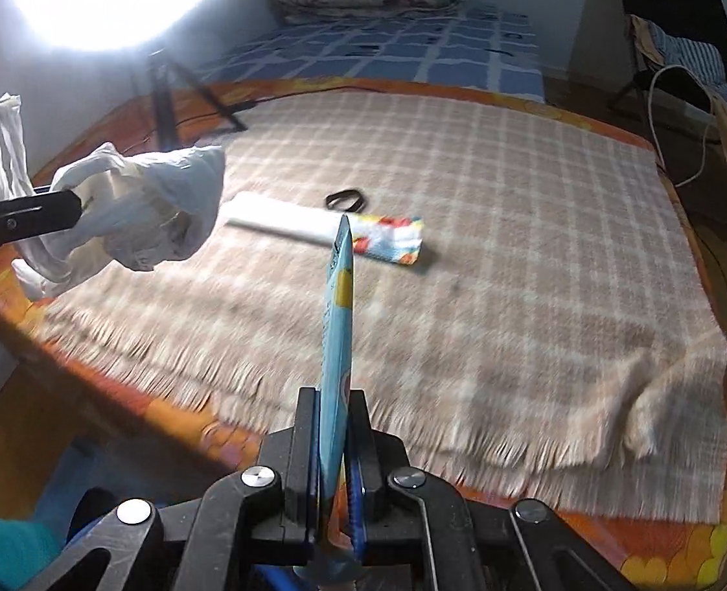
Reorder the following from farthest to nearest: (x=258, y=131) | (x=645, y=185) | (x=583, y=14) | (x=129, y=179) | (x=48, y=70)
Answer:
(x=583, y=14) → (x=48, y=70) → (x=258, y=131) → (x=645, y=185) → (x=129, y=179)

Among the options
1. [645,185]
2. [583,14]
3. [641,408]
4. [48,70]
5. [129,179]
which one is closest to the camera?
[129,179]

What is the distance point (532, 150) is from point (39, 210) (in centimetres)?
50.5

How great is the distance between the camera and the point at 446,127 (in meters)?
0.495

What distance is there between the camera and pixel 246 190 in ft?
1.387

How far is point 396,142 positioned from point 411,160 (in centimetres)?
4.5

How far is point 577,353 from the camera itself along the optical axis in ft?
0.876

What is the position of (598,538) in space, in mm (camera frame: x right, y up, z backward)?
(156, -154, -189)

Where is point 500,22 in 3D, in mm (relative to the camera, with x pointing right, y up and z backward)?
(538, 1004, -1166)

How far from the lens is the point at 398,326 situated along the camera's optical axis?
29.4 cm

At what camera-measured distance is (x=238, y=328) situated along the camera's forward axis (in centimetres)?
30.5

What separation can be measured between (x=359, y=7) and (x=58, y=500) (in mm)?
1686

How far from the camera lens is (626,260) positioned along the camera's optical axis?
1.078ft

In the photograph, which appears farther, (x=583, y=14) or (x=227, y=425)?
(x=583, y=14)

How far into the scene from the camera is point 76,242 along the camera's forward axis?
0.476ft

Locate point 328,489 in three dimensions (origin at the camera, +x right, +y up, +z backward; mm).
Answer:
(-7, -43, -81)

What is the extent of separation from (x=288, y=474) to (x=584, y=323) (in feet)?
0.925

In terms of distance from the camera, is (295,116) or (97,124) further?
(97,124)

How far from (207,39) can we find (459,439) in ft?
4.474

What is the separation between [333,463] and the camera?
0.277 ft

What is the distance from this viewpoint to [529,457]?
226 millimetres

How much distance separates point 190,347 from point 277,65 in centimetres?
85.2
